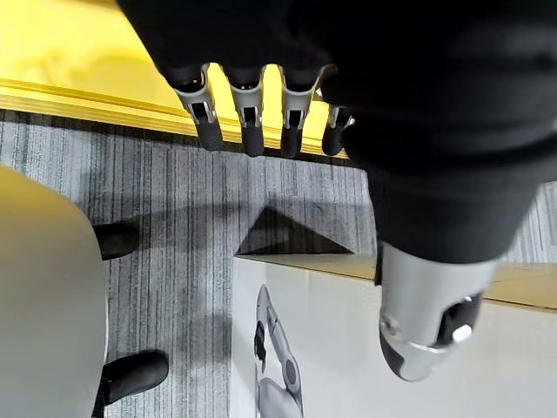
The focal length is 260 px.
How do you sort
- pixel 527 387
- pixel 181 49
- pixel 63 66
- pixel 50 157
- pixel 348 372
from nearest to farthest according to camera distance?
pixel 181 49 → pixel 527 387 → pixel 348 372 → pixel 63 66 → pixel 50 157

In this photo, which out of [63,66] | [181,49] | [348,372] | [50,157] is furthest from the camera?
[50,157]

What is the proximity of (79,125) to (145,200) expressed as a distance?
17.9 cm

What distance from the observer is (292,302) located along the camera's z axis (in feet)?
1.047

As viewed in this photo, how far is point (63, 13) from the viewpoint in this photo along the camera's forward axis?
12.84 inches

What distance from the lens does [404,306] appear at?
0.065 metres

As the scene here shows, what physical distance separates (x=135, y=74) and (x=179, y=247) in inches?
12.45

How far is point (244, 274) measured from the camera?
498mm

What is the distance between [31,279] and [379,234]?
11.6 cm

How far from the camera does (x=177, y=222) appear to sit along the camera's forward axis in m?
0.543

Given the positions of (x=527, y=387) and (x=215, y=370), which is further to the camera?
(x=215, y=370)

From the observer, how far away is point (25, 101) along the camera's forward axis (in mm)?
314

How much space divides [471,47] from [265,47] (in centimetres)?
4.5

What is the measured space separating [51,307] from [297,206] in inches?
22.49

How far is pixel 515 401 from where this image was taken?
131 millimetres

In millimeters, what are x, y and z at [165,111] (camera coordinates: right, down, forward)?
(-172, -150, 374)

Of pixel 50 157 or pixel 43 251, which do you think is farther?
pixel 50 157

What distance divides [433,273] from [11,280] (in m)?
0.123

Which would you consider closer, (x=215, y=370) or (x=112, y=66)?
(x=112, y=66)

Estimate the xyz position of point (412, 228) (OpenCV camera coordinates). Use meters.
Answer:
(0.026, 0.002, 0.055)

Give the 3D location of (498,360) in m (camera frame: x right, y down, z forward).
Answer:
(0.113, 0.077, 0.139)

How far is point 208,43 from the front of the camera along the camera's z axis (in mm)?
67

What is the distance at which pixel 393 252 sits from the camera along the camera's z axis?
0.061 m
